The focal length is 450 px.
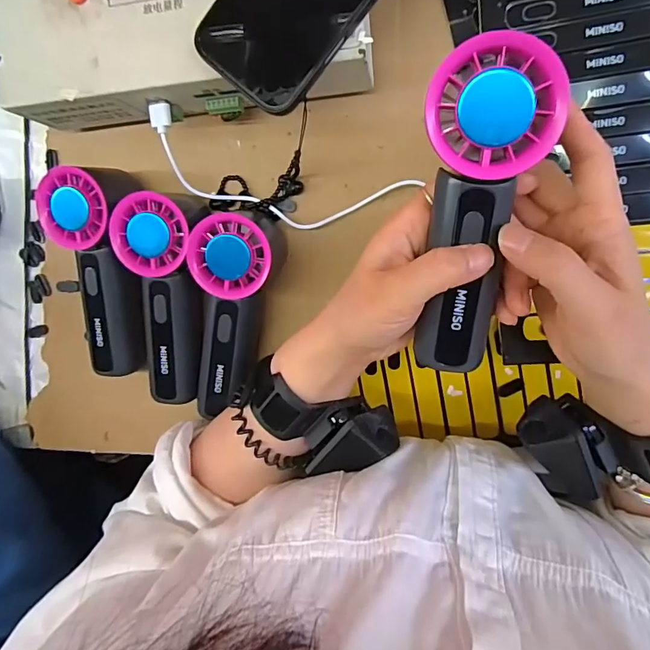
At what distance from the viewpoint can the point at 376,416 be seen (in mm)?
282

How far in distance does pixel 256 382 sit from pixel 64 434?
0.23 metres

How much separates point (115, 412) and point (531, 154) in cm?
37.7

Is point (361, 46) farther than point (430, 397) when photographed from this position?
No

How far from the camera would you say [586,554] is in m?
0.23

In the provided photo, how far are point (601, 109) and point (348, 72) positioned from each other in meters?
0.17

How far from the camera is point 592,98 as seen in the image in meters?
0.28

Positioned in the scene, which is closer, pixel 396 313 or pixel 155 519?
pixel 396 313

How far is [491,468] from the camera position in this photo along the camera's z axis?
0.27 m

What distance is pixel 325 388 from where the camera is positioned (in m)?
0.28

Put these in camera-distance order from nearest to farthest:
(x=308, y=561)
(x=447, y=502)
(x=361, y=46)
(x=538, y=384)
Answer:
(x=308, y=561) → (x=447, y=502) → (x=361, y=46) → (x=538, y=384)

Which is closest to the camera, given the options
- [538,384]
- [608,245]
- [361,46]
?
[608,245]

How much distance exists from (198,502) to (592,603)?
0.22 m

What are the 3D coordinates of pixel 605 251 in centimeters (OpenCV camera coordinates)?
(12.8, -3.4, 19.9)

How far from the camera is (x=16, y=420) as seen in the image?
0.43m

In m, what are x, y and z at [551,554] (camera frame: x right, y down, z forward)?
(0.113, 0.112, 0.233)

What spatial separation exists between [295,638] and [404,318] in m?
0.14

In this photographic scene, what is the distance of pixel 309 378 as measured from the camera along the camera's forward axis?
274mm

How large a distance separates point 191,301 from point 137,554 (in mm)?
158

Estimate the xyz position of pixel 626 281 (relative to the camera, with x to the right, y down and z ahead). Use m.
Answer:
(0.135, -0.020, 0.197)

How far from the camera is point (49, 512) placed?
1.449ft

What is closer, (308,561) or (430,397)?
(308,561)

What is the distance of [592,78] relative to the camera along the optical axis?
0.913 ft
